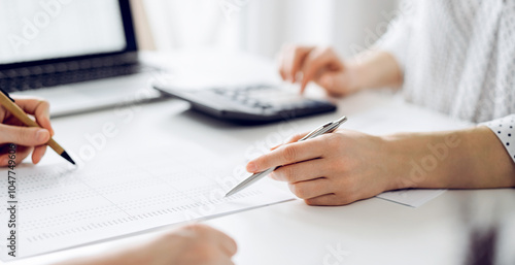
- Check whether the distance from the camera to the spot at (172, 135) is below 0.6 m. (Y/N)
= N
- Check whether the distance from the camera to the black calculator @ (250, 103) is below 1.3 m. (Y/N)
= Y
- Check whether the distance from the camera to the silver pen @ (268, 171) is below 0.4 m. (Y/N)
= N
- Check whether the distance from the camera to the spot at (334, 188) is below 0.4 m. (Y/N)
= N
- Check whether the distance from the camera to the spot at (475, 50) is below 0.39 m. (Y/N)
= N
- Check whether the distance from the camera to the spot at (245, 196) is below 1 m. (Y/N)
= Y
